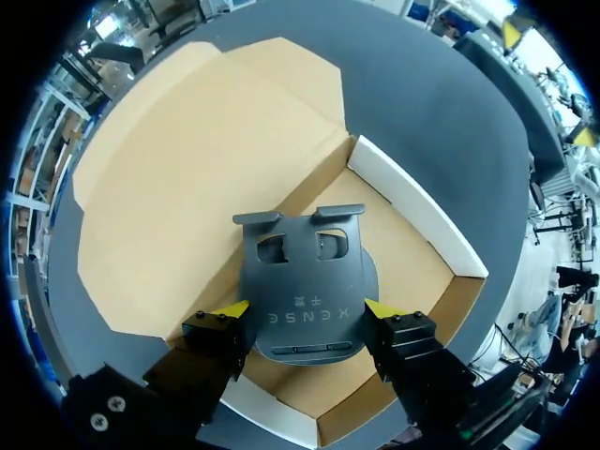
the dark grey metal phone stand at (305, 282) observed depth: 10 centimeters
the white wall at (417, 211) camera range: 13 centimeters
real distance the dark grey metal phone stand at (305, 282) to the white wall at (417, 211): 10 centimeters
